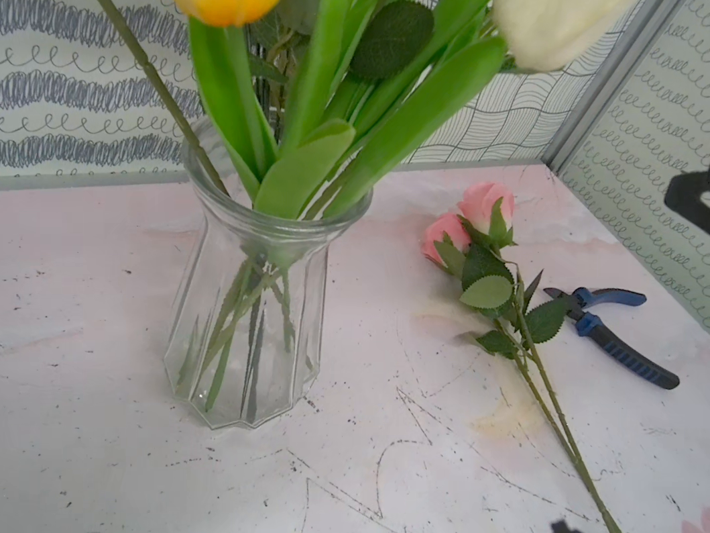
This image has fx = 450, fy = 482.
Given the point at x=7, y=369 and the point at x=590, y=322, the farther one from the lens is the point at x=590, y=322.
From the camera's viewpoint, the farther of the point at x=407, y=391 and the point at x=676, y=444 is the point at x=676, y=444.
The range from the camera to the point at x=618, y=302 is 55.3 cm.
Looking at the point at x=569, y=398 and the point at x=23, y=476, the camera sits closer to the point at x=23, y=476.
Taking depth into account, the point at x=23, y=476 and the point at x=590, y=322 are 50.6 cm apart.
